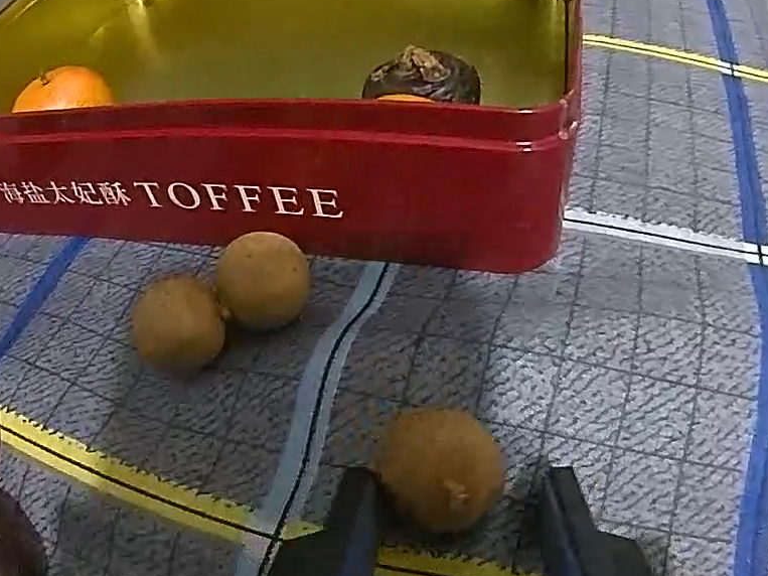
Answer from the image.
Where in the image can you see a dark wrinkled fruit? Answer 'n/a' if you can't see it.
423,78

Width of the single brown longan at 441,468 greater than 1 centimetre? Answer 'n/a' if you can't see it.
yes

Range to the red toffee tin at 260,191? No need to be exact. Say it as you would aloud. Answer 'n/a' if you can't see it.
fifteen centimetres

